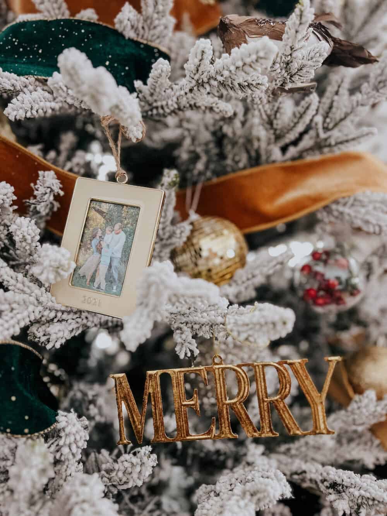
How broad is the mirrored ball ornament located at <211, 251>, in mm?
~60 millimeters.
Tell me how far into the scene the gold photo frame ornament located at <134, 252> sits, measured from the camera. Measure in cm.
~33.0 centimeters.
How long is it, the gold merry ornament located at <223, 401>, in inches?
~5.7 inches.
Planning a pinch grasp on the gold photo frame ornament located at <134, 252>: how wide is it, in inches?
~2.4 inches.
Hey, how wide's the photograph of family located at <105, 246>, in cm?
~3.5 centimeters.
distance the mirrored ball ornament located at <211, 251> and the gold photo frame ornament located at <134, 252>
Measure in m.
~0.101 meters.
